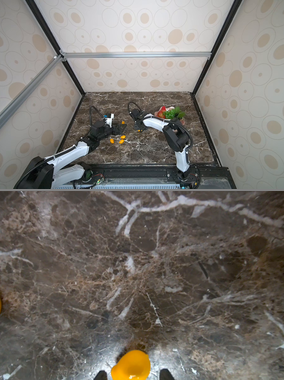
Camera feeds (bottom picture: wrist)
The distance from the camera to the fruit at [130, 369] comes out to 11 centimetres.
